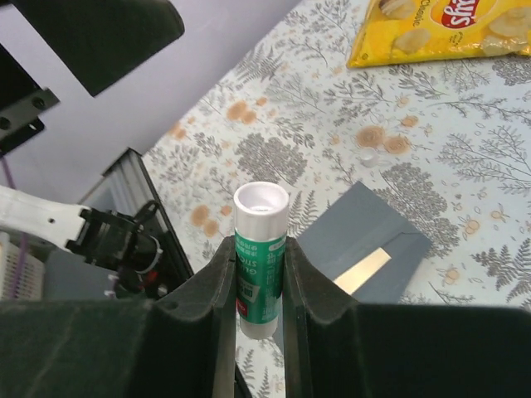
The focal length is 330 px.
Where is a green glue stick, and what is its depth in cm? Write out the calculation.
Position in the image: (262, 202)
Edge pixels: (236, 260), (283, 260)
Apparent size = 283 - 236 = 47 px
Real size ≈ 1.6 cm
Distance from the camera = focal length * real size / apparent size = 330 * 1.6 / 47 = 11.2 cm
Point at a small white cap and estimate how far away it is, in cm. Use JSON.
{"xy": [367, 155], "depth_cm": 44.8}
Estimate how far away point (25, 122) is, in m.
0.15
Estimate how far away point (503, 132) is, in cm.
37.8
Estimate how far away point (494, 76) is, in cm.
41.0
